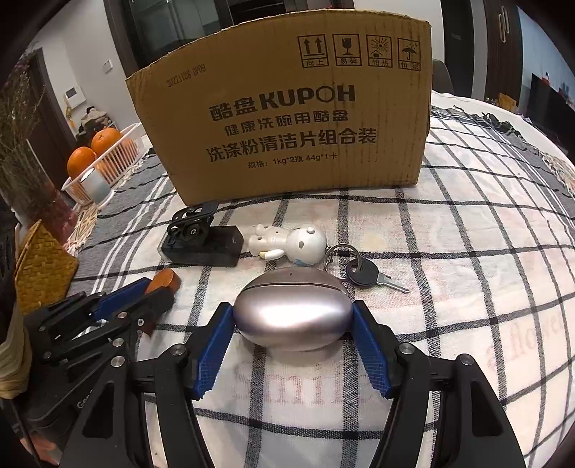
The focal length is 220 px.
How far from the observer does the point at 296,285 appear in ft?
0.35

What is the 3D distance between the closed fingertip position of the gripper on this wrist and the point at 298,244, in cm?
3.9

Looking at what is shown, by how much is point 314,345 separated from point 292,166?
0.437 feet

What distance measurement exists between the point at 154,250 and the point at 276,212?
0.417 ft

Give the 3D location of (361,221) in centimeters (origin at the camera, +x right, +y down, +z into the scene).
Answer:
(5.5, -2.1, 16.6)

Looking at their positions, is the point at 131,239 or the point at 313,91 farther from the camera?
the point at 131,239

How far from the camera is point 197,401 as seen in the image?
0.338 ft

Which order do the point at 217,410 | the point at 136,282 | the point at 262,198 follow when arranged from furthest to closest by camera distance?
1. the point at 262,198
2. the point at 136,282
3. the point at 217,410

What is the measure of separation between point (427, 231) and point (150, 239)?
10.22 inches

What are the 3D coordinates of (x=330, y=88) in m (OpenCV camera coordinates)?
(0.026, -0.104, 0.116)

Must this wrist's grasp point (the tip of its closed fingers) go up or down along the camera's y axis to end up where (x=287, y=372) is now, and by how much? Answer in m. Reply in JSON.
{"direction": "down", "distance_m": 0.033}

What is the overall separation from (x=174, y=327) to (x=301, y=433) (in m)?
0.11

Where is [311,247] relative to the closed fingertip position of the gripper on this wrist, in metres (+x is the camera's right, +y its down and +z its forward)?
(0.011, -0.036, 0.002)

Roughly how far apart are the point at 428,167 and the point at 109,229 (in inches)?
16.37

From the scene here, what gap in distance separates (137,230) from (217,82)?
191 millimetres

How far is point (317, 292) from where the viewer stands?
0.10 m

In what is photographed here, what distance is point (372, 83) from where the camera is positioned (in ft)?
0.36

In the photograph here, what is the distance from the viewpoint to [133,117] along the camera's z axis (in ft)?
3.83

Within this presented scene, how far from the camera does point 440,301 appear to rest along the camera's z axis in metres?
0.12

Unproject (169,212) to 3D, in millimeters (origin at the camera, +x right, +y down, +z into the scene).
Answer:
(-138, -40, 222)

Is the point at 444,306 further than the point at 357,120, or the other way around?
the point at 357,120

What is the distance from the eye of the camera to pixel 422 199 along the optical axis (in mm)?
168

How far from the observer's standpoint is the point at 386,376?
0.06 meters

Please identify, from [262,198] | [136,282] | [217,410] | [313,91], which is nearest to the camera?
[217,410]

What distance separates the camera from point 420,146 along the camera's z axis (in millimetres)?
142

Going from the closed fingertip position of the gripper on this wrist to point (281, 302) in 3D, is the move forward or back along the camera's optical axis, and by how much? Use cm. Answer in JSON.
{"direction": "back", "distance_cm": 2.7}

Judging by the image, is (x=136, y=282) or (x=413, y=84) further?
(x=136, y=282)
